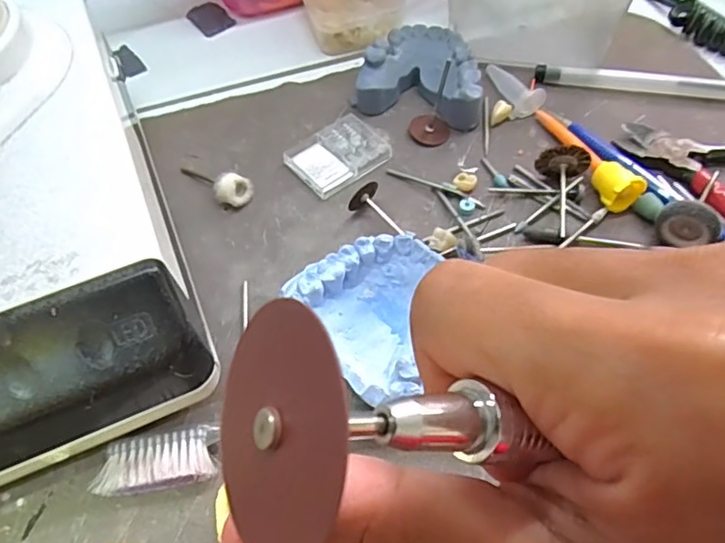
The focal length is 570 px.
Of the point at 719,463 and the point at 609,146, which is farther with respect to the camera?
the point at 609,146

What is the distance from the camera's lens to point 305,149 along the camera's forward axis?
0.944ft

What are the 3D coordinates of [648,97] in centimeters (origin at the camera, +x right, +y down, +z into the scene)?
(15.2, -9.2, 30.3)

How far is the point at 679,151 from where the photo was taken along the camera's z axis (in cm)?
27.0

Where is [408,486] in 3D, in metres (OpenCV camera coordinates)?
(0.008, 0.036, 0.097)

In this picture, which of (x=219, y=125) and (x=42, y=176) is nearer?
(x=42, y=176)

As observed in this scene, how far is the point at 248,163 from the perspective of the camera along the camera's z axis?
28.9 cm

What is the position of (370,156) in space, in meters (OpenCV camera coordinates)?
(0.004, -0.057, 0.284)

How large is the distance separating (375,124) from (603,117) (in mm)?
118

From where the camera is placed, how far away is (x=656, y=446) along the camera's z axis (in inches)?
2.84

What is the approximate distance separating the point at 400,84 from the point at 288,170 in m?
0.080

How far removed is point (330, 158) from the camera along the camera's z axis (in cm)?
28.5

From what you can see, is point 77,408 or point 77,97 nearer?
point 77,408

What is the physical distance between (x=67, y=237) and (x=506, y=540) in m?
0.156

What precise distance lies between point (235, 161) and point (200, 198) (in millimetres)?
27

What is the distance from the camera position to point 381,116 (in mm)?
304

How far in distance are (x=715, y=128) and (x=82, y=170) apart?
0.292 meters

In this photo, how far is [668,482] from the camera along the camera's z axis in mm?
72

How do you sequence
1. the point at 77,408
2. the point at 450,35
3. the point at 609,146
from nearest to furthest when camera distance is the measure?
the point at 77,408 < the point at 609,146 < the point at 450,35

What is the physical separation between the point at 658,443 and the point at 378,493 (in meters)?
0.044

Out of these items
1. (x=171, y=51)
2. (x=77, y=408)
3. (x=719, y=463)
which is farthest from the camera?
(x=171, y=51)

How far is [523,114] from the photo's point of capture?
0.297 metres

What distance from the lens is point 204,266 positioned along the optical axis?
25.4 centimetres
